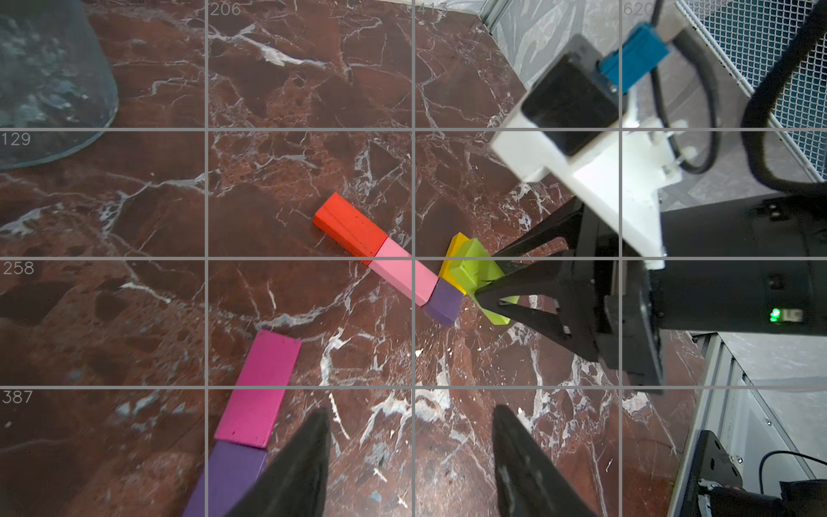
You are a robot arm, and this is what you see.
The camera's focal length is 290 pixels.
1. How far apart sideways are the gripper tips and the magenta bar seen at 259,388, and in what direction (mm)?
Left 95 millimeters.
